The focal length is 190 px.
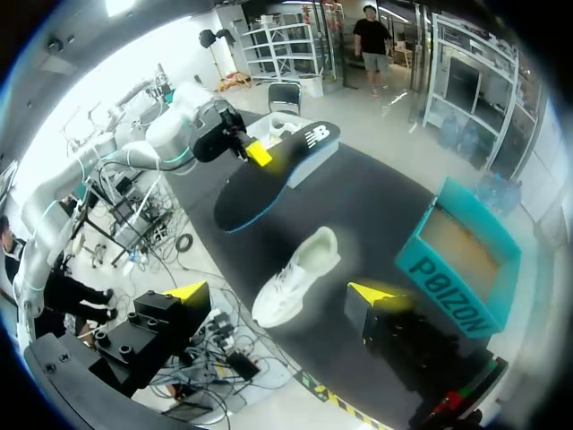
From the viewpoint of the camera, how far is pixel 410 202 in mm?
541

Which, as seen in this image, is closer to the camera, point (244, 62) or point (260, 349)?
point (260, 349)

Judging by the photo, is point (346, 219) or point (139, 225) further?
point (139, 225)

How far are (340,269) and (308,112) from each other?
2664 mm

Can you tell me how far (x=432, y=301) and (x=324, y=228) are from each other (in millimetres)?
390

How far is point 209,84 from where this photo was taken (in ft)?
12.245

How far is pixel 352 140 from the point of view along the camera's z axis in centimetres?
197.7

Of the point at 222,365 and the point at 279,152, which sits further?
the point at 222,365

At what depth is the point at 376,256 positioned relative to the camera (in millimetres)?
476

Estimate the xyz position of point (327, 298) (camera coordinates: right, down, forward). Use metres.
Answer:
(0.120, 0.211, 0.446)

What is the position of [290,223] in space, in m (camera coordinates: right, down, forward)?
(0.031, 0.021, 0.593)

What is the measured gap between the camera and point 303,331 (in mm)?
411

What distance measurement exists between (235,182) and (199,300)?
0.222m

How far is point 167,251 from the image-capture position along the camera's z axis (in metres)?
1.587

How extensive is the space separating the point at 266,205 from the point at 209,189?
23.26 inches

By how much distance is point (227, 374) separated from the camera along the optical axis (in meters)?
0.823

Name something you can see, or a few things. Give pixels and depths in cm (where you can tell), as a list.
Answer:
- shoe (295, 273): 36.2 cm
- open teal shoebox (457, 255)
- insole (269, 183): 27.3 cm

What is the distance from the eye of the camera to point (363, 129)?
2.055 m
